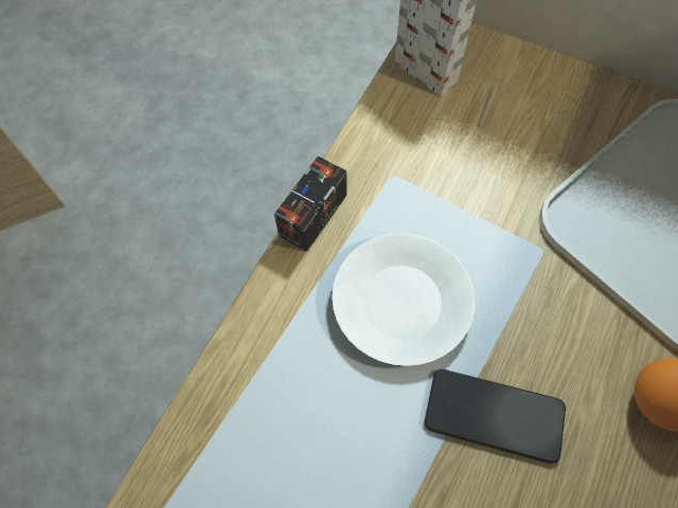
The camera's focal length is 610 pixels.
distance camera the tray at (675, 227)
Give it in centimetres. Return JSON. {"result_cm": 80}
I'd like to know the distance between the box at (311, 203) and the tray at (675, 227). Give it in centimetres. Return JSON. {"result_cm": 47}
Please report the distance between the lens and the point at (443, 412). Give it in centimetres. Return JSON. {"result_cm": 70}
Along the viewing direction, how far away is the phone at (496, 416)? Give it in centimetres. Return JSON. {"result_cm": 69}
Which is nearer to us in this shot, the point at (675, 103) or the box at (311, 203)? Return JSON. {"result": "box at (311, 203)"}
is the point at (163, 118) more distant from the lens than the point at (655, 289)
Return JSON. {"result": true}
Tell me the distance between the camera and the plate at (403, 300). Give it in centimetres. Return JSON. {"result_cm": 76}
